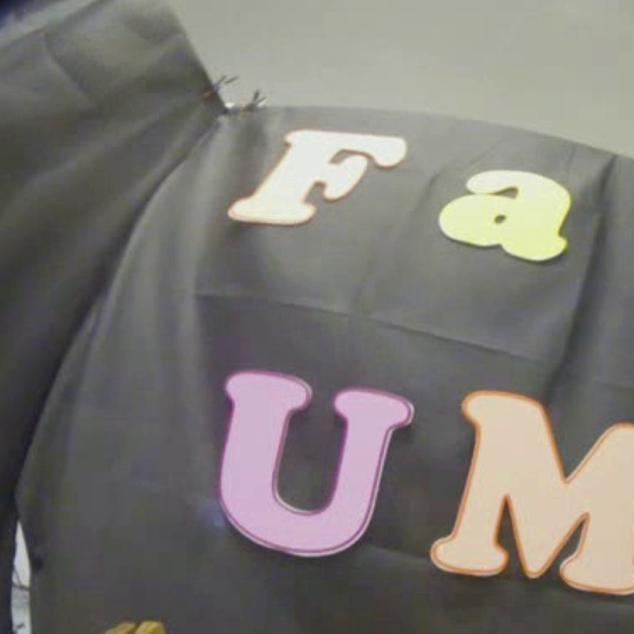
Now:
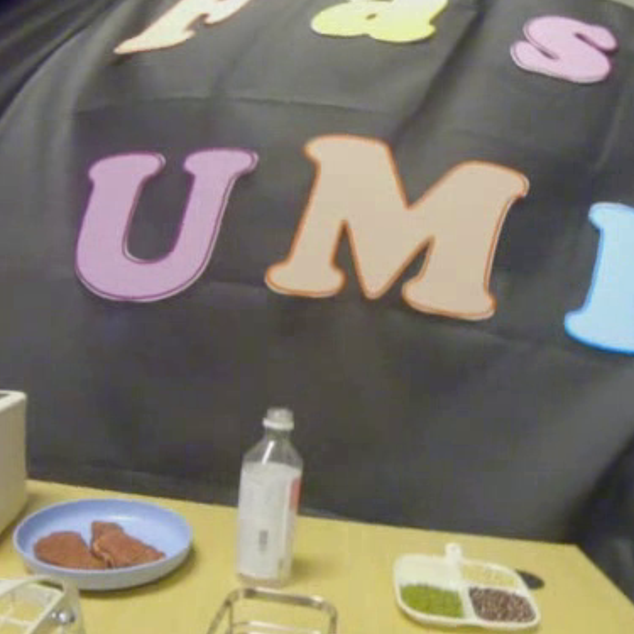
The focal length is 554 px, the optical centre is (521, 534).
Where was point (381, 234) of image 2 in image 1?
[540, 510]
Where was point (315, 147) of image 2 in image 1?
[472, 406]
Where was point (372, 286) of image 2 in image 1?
[533, 566]
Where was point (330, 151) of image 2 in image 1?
[488, 412]
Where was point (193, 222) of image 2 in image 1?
[350, 476]
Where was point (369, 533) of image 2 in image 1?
out of view
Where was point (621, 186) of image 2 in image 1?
out of view
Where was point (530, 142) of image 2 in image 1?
out of view
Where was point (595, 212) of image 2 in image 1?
out of view
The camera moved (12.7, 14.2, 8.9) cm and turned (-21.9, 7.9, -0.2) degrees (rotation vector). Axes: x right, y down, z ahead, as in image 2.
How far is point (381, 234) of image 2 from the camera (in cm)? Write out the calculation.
Same point in image 1: (540, 510)
Lens distortion: too large to triangulate
Depth ≈ 71.4 cm
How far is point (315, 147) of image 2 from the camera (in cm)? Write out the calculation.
Same point in image 1: (472, 406)
Lens distortion: too large to triangulate
Depth ≈ 61.8 cm
